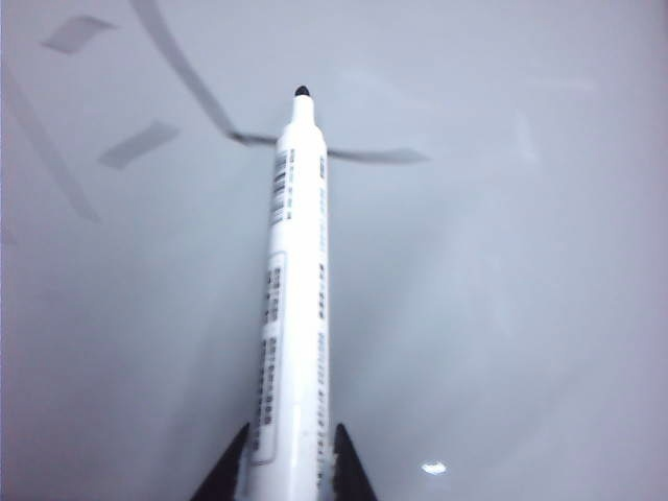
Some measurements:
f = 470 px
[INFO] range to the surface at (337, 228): 7.4 inches
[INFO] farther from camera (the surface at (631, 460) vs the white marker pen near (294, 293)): the surface at (631, 460)
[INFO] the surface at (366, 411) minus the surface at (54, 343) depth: -1.6 inches
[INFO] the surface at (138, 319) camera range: 9.9 inches
